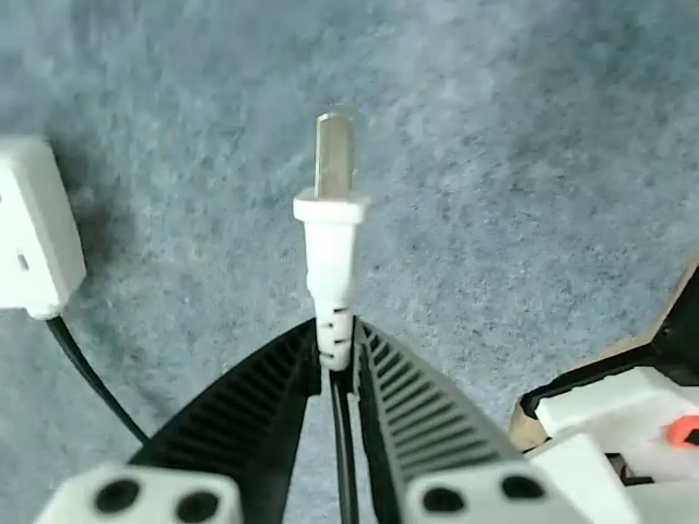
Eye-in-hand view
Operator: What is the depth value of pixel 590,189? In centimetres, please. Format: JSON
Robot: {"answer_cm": 17.5}
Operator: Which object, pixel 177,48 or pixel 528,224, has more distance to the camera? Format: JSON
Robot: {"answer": "pixel 528,224"}
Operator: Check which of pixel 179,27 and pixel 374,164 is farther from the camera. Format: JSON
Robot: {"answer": "pixel 374,164"}
